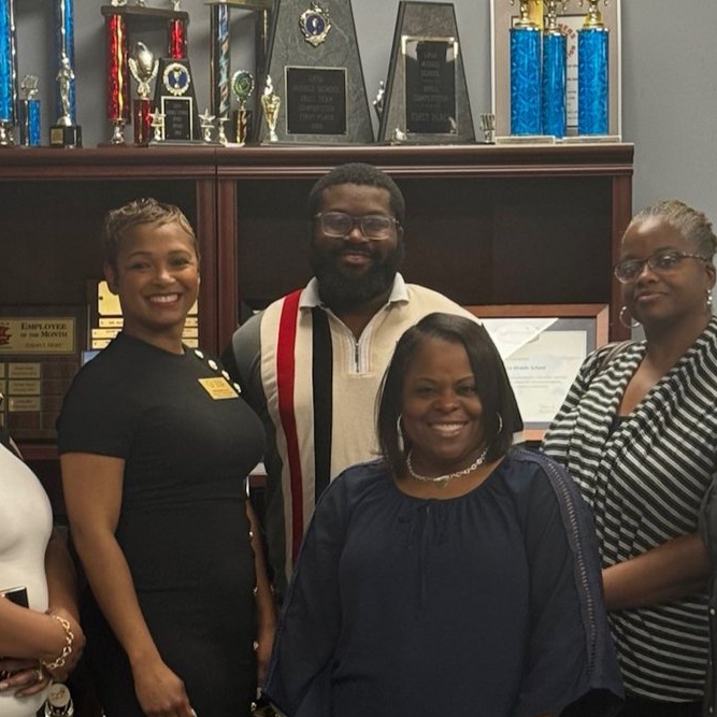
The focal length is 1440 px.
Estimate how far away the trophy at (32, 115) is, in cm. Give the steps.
Endpoints: (28, 75), (31, 147)
Real size ≈ 16.5 cm
Size in the image = √((31 − 28)² + (147 − 75)²) = 72 px
Depth = focal length × real size / size in the image = 1440 × 16.5 / 72 = 330.0 cm
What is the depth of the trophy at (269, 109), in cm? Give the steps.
Endpoints: (268, 75), (275, 143)
Real size ≈ 15.2 cm
Size in the image = √((275 − 268)² + (143 − 75)²) = 68 px
Depth = focal length × real size / size in the image = 1440 × 15.2 / 68 = 321.9 cm
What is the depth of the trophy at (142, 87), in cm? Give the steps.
Endpoints: (143, 43), (143, 145)
Real size ≈ 23.0 cm
Size in the image = 145 − 43 = 102 px
Depth = focal length × real size / size in the image = 1440 × 23.0 / 102 = 324.7 cm
